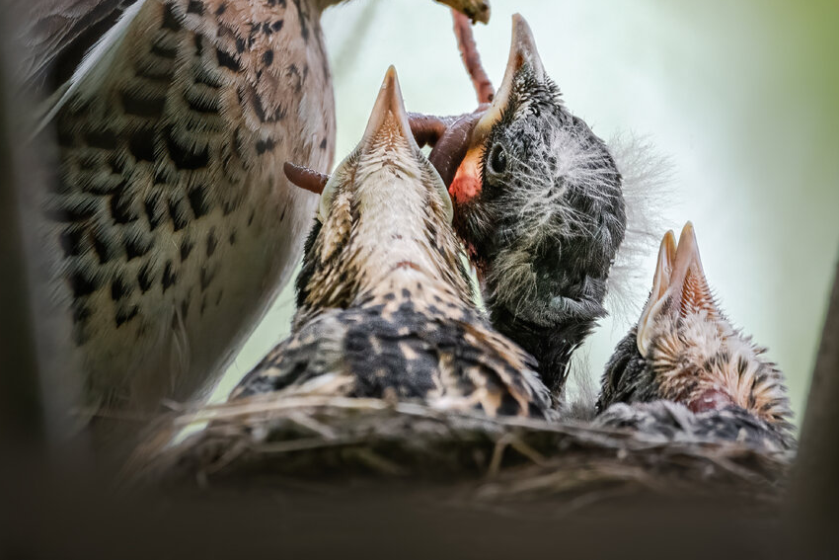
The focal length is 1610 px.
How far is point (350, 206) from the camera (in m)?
0.24
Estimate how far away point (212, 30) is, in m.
0.25
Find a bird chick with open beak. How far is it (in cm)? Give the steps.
Location: (536, 209)
Edge pixels: (515, 14), (558, 398)
Span in the image = √((558 - 515)² + (398 - 14)²) = 386 px
Actual span ≈ 6.2 cm
Depth = focal length · actual span / span in the image = 1610 · 6.2 / 386 = 25.9 cm
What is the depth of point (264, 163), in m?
0.25
